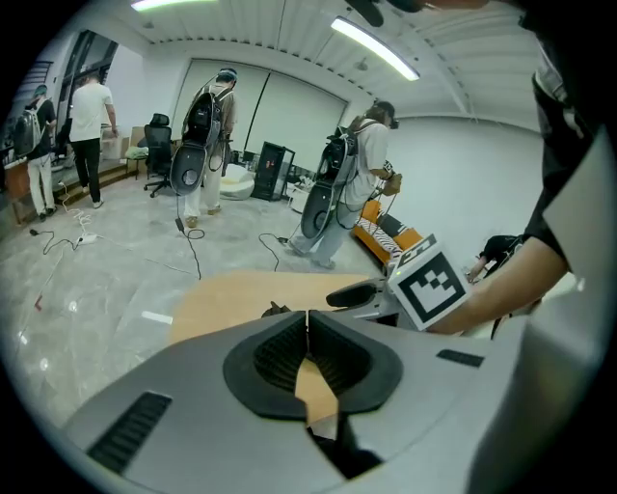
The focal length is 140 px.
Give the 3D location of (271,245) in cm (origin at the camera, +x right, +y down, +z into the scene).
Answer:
(-38.5, 1.3, 157.0)

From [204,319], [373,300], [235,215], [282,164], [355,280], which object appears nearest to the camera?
[373,300]

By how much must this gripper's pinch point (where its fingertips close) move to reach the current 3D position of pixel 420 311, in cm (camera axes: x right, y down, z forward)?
(10.2, 1.1, 0.3)

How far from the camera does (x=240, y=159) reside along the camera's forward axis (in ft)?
8.889

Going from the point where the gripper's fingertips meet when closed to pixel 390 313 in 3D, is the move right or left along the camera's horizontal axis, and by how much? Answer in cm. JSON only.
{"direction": "right", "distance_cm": 9.3}

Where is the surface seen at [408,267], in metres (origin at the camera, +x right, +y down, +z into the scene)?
(0.095, 0.022, 0.120)

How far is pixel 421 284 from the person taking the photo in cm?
11.2

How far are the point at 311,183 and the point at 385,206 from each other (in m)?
1.696

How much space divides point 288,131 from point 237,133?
1061 mm

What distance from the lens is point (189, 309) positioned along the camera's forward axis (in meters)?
0.334

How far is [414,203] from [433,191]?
1.233 ft

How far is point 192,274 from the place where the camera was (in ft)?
2.947

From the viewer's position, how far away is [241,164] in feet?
9.102

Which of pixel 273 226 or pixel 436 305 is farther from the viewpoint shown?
pixel 273 226

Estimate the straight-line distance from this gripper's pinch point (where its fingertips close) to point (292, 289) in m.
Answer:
0.459

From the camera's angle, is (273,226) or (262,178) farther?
(262,178)

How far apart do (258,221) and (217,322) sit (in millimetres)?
1736

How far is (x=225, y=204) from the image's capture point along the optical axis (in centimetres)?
202.3

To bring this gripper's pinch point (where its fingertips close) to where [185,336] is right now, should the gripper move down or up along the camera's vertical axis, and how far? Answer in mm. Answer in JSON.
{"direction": "down", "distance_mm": 183}

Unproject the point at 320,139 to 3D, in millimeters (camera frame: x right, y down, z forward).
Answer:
(316, -2375, 2876)

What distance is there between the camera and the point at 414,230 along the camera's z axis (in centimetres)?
194.7

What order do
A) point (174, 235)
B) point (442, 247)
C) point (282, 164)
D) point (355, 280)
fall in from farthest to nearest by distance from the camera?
point (282, 164), point (174, 235), point (355, 280), point (442, 247)

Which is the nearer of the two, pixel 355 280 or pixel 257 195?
pixel 355 280

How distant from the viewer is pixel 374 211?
2714 millimetres

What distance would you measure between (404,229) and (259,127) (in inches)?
132.27

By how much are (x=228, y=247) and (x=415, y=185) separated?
293.2 centimetres

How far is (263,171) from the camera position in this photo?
2.522 m
